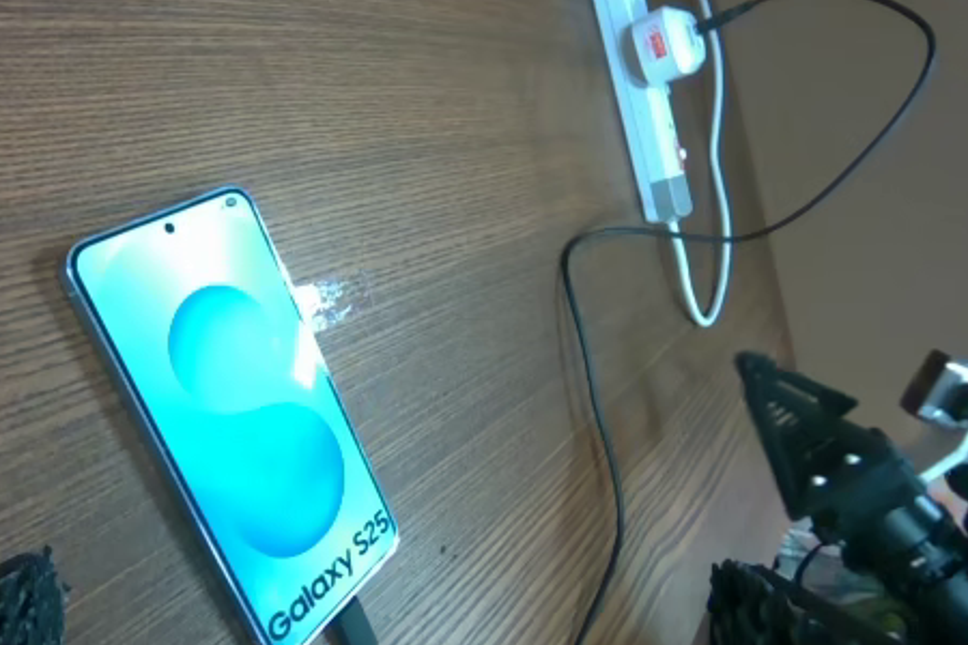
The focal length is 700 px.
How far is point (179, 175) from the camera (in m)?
0.23
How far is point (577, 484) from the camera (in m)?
0.40
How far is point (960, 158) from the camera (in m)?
0.70
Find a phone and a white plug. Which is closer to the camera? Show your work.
Phone: at (179, 289), depth ≈ 21.2 cm
White plug: at (667, 44), depth ≈ 49.0 cm
Compare the depths: 21.2 < 49.0
Answer: phone
